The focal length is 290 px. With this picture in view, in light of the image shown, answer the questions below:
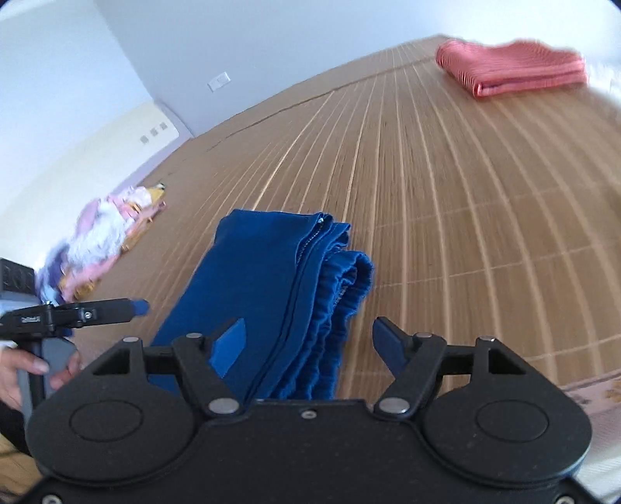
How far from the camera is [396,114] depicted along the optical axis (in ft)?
1.370

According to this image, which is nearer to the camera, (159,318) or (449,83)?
(159,318)

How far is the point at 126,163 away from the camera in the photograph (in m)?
1.568

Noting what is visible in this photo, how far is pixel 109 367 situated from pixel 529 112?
1.439 ft

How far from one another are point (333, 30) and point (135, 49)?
61.33 inches

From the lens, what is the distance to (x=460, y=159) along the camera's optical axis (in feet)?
0.826

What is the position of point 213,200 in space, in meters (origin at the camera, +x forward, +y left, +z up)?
(0.518, 0.177, 0.104)

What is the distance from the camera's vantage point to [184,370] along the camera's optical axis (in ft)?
0.226

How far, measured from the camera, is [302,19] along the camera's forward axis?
128.7 centimetres

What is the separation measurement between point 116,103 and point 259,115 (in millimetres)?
1412

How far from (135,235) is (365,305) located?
0.623 m

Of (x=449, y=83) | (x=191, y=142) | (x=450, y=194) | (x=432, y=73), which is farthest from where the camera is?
(x=191, y=142)

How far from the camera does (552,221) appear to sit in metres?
0.153

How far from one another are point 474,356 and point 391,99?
545 mm

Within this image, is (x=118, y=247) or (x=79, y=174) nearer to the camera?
(x=118, y=247)

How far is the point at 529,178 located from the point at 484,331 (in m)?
0.152

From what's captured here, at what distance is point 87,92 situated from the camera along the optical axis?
1.331m

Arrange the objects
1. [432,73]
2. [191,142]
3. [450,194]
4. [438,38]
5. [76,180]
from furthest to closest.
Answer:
[191,142]
[76,180]
[438,38]
[432,73]
[450,194]

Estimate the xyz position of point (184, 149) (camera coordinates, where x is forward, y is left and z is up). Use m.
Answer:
(1.565, 0.752, 0.647)

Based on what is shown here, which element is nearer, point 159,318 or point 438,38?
point 159,318

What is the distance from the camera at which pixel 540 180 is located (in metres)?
0.182

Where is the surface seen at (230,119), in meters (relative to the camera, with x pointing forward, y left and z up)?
(1.509, 0.450, 0.794)

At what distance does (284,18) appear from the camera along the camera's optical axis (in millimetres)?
1298
